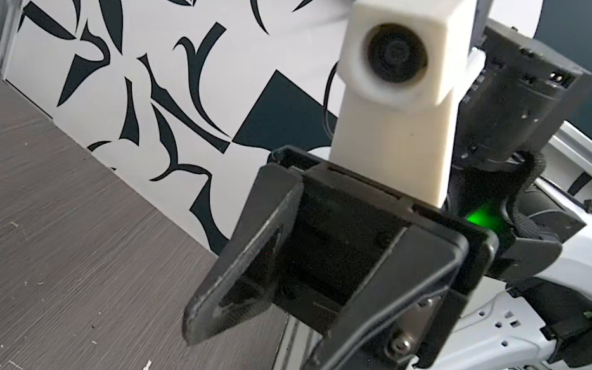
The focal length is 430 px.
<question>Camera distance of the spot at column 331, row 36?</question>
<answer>Close to 0.674 meters.</answer>
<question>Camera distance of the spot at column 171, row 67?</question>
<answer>Close to 0.726 meters.</answer>
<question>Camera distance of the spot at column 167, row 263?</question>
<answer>Close to 0.644 meters.</answer>
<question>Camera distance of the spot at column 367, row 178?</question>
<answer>Close to 0.205 meters.</answer>
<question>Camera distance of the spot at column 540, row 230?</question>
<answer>Close to 0.290 meters.</answer>
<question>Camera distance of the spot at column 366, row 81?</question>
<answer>Close to 0.164 meters.</answer>
